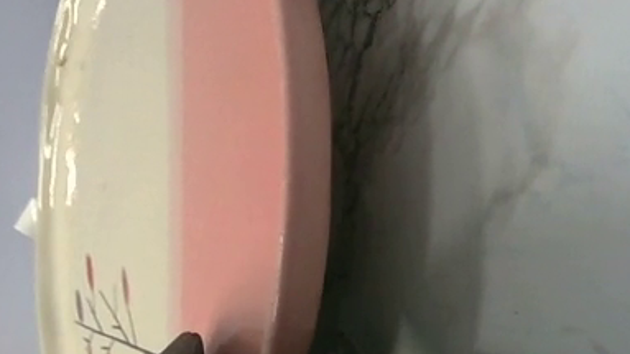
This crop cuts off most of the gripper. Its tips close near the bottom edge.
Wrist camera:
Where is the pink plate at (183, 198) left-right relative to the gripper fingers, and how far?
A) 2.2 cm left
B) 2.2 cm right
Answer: A)
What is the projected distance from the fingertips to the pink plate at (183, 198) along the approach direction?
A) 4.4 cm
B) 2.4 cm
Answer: A)
